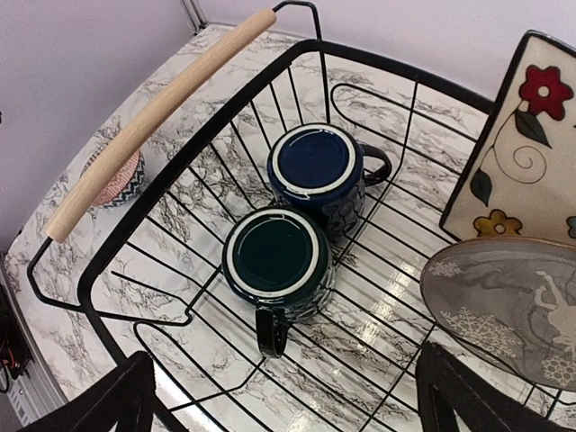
Q1. In the camera image, which one lacks the other on its right side: the mug near (276,256) or the wooden handle near (130,139)?
Options: the mug | the wooden handle
A1. the mug

Q2. Always grabbing the leftmost remaining item in view, which of the wooden handle near (130,139) or the mug near (276,256) gets picked second?
Options: the wooden handle | the mug
A2. the mug

Q3. If the robot turns its camera a little to the left, does the grey plate near (502,292) move toward the middle of the view?
Options: no | yes
A3. no

